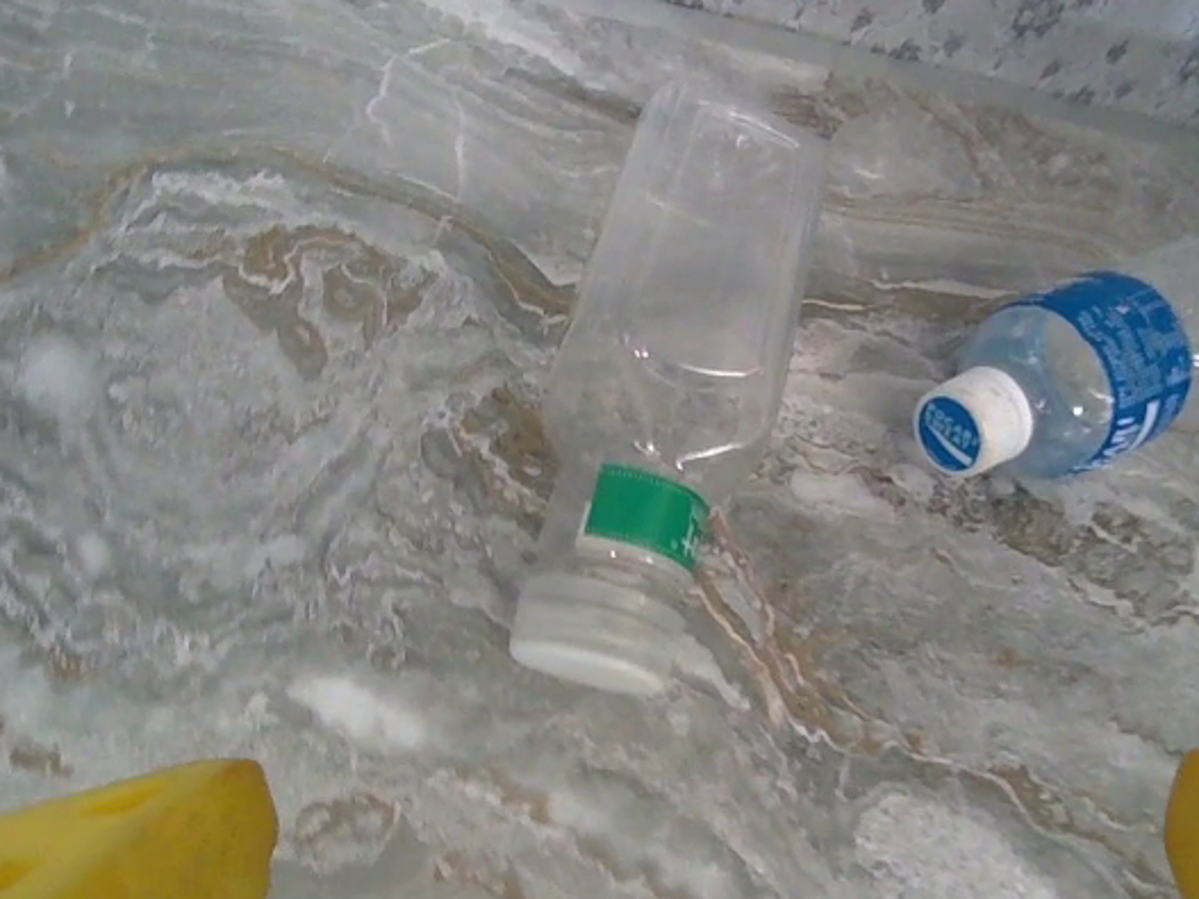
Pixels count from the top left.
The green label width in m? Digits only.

0.017

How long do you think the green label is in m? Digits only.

0.029

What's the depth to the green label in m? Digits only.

0.212

